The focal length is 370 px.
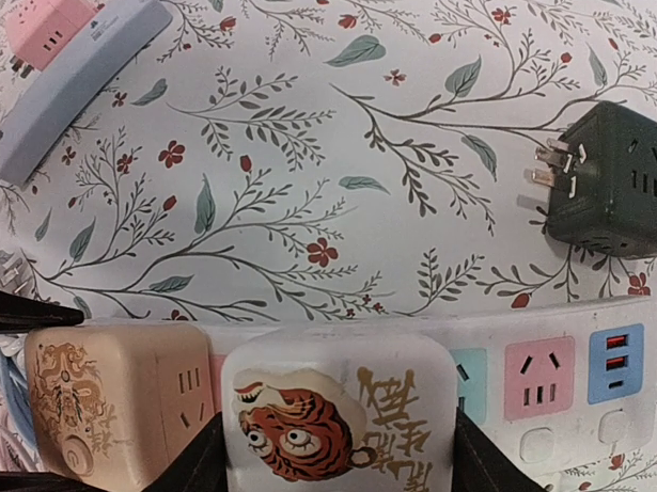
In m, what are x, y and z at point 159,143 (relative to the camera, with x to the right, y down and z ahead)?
(-0.100, -0.061, 0.195)

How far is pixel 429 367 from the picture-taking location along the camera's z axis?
76mm

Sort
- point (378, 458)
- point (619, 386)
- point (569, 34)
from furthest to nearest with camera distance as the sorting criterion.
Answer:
1. point (569, 34)
2. point (619, 386)
3. point (378, 458)

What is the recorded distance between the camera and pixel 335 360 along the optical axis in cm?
7.7

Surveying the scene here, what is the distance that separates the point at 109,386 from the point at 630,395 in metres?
0.209

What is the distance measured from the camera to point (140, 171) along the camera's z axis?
7.68 inches

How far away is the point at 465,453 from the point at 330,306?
110 millimetres

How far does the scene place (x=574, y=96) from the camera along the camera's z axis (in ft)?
0.547

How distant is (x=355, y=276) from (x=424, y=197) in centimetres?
5.1

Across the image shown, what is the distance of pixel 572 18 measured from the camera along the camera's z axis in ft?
0.561

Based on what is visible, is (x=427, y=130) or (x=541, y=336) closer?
(x=541, y=336)

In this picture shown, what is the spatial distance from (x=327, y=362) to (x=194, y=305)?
12.6 cm

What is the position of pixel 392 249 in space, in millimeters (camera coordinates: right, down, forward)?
(31, 2, 172)

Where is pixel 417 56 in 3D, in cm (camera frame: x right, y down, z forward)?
(4.9, -10.6, 18.1)

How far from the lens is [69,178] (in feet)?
0.668

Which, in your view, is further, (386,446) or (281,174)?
(281,174)

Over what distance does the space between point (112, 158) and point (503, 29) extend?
25.6cm

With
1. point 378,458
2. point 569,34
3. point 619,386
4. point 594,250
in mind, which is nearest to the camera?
point 378,458

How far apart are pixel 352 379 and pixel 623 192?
0.123 metres

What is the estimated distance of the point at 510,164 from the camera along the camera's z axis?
16.9cm

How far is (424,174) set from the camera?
0.570 ft

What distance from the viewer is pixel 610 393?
0.394 feet
